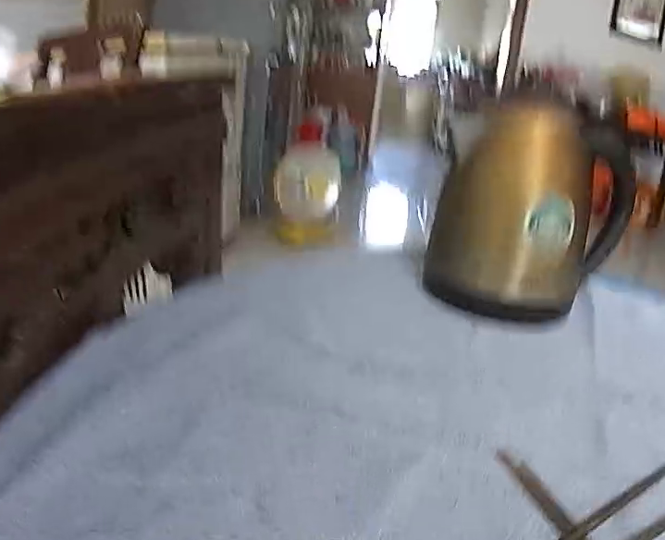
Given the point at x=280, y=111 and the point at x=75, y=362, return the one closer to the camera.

point at x=75, y=362

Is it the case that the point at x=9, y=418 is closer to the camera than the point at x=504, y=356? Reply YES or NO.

YES

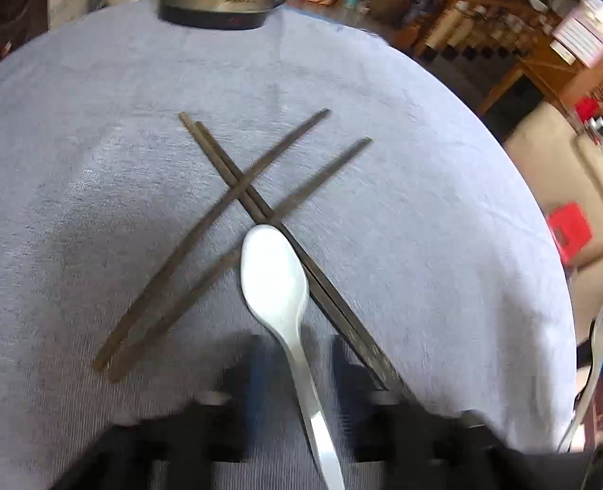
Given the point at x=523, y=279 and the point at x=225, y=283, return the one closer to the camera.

point at x=225, y=283

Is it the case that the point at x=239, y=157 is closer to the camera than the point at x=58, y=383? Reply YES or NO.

NO

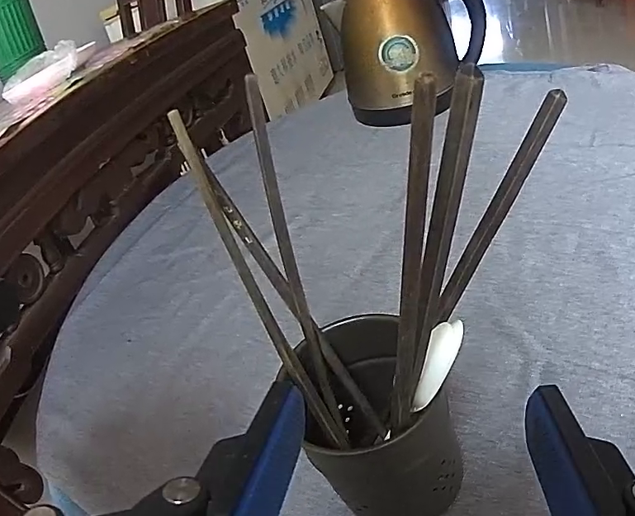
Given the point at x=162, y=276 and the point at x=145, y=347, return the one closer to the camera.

point at x=145, y=347

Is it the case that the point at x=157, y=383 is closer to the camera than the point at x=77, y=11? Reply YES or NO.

YES

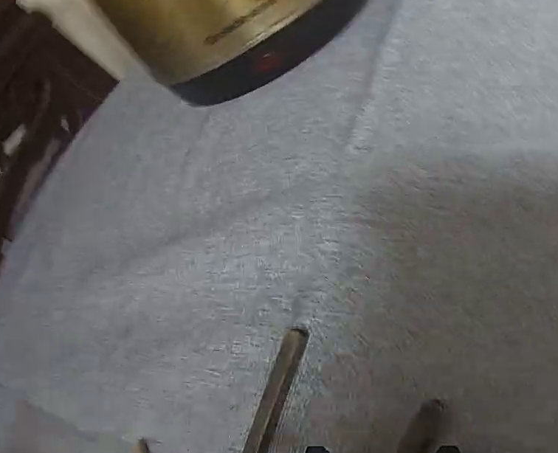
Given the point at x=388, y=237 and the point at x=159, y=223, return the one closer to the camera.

point at x=388, y=237

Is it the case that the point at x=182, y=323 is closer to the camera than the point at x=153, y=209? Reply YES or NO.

YES

